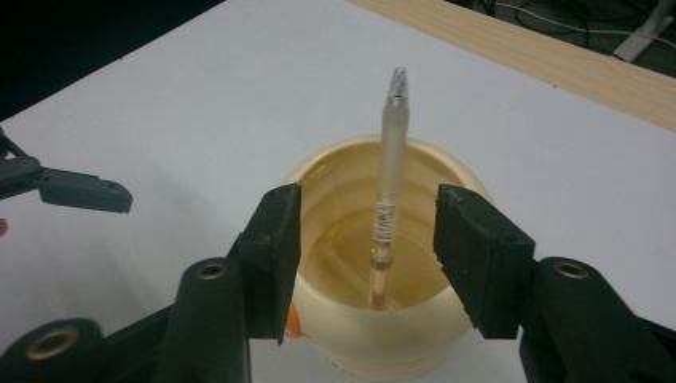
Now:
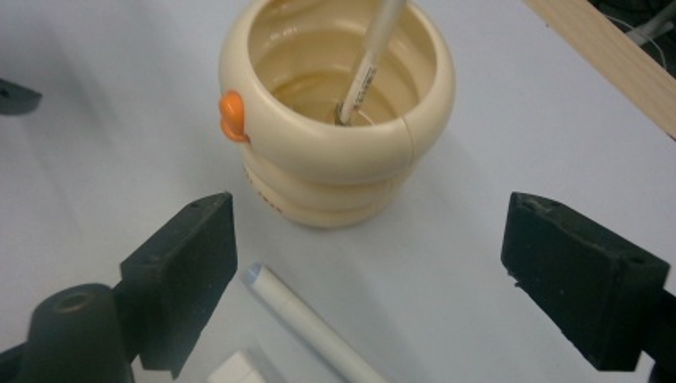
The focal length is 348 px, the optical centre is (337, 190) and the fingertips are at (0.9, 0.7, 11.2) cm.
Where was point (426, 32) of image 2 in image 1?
[434, 158]
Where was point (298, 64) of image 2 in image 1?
[328, 215]
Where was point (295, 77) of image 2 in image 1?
[329, 225]
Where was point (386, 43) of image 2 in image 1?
[401, 178]
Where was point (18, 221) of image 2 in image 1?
out of view
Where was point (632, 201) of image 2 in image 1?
out of view
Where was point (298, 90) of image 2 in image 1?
[335, 233]
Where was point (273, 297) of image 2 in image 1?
out of view
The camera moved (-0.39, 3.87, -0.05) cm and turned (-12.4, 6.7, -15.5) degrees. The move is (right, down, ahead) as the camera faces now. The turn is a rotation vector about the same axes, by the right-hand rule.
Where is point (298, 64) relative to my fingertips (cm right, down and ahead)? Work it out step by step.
In image 1: (328, 215)
Lens distortion: small
Corrected for the turn = (328, 215) rotated by (12.4, -6.7, 15.5) degrees = (291, 131)
Shift in y = 131 − 64 = 67 px
Pixels from centre = 131 − 190 = -59 px
Depth = (focal length × move down − pixels from centre × move ahead) / shift = (348 × 3.87 − (-59) × (-0.05)) / 67 = (1346.76 − 2.95) / 67 = 1343.81 / 67 = 20.1 cm
Right of the camera = (x − centre x) × depth / focal length = (298 − 337) × 20.1 / 348 = -2.3 cm
Down from the camera = (y − centre y) × depth / focal length = (64 − 190) × 20.1 / 348 = -7.3 cm
Offset = (right, down, depth) − fingertips = (-2.3, -7.3, 20.1) − (0.9, 0.7, 11.2) = (-3.2, -8.0, 8.9) cm
Between the fingers? no
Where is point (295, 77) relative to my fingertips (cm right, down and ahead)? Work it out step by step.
In image 1: (329, 225)
Lens distortion: small
Corrected for the turn = (329, 225) rotated by (12.4, -6.7, 15.5) degrees = (289, 141)
Shift in y = 141 − 77 = 64 px
Pixels from centre = 141 − 190 = -49 px
Depth = (focal length × move down − pixels from centre × move ahead) / shift = (348 × 3.87 − (-49) × (-0.05)) / 64 = (1346.76 − 2.45) / 64 = 1344.31 / 64 = 21.0 cm
Right of the camera = (x − centre x) × depth / focal length = (295 − 337) × 21.0 / 348 = -2.5 cm
Down from the camera = (y − centre y) × depth / focal length = (77 − 190) × 21.0 / 348 = -6.8 cm
Offset = (right, down, depth) − fingertips = (-2.5, -6.8, 21.0) − (0.9, 0.7, 11.2) = (-3.4, -7.5, 9.8) cm
Between the fingers? no
